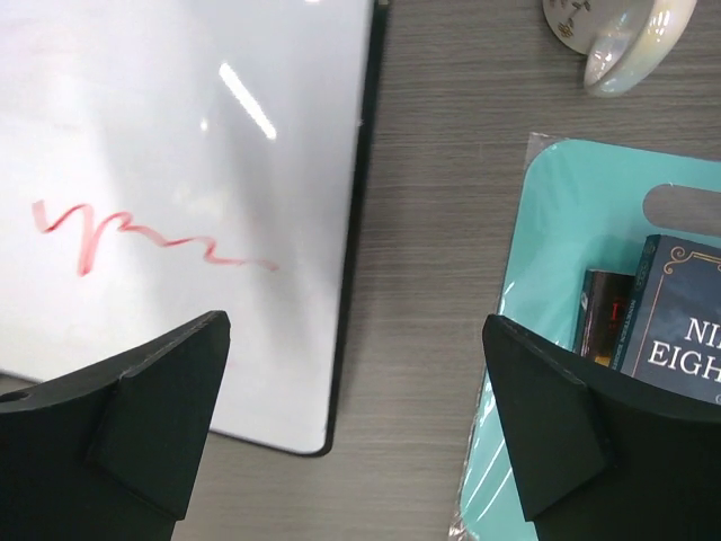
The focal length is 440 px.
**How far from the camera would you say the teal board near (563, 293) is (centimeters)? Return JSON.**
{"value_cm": 31.0}

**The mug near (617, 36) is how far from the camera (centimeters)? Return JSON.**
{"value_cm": 25.3}

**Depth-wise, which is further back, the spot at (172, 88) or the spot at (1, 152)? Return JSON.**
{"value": "spot at (1, 152)"}

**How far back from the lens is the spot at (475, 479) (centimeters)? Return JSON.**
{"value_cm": 31.9}

